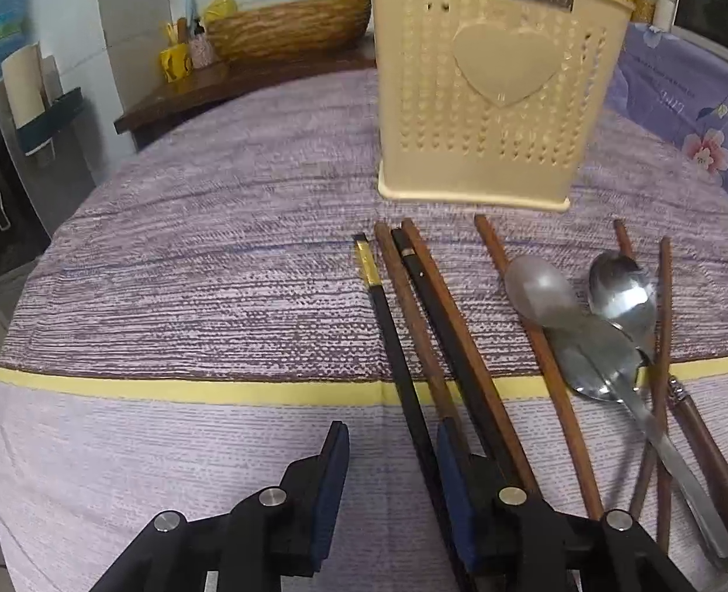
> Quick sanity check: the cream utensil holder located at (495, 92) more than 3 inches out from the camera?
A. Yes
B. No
A
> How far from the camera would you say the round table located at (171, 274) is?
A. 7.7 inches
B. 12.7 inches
A
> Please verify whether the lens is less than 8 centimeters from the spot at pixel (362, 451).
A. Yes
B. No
B
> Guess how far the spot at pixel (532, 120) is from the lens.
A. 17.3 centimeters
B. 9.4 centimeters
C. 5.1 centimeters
A
